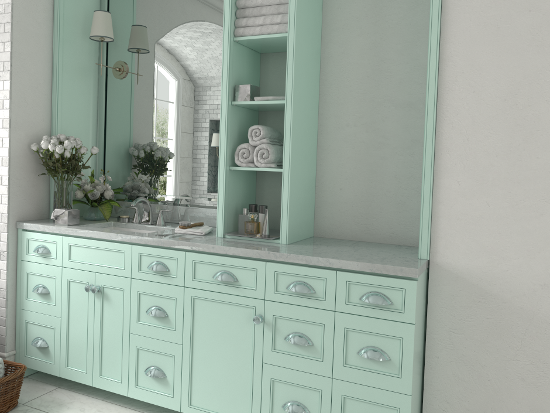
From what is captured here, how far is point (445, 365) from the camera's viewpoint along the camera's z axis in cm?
280

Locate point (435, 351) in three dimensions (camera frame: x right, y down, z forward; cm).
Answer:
(85, 77, 281)

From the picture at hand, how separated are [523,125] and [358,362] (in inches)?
56.8

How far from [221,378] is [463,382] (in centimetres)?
133

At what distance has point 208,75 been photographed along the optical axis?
3791 millimetres

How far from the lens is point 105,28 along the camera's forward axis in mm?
3855

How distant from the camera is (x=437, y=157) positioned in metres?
2.75

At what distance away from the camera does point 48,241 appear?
11.7 ft

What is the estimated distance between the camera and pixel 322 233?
3.49 meters

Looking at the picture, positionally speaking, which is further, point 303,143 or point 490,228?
point 303,143

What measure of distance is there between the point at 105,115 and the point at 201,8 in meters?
1.20

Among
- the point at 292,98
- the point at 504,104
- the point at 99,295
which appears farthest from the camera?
the point at 99,295

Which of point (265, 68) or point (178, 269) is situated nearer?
point (178, 269)

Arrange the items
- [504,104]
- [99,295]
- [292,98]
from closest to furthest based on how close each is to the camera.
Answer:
[504,104] → [292,98] → [99,295]

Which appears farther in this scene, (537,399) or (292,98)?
(292,98)

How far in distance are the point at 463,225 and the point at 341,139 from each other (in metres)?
1.02

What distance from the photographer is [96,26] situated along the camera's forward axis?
3.84 meters

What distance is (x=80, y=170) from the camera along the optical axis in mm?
3791

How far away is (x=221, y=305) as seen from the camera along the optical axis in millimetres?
3017

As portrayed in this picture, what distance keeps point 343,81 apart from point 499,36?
1.04 meters

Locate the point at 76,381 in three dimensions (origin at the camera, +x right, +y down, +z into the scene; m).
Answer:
(-1.34, 1.17, 3.53)

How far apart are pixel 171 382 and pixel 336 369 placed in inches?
42.5

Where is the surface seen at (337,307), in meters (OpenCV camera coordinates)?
(0.32, 0.52, 2.71)
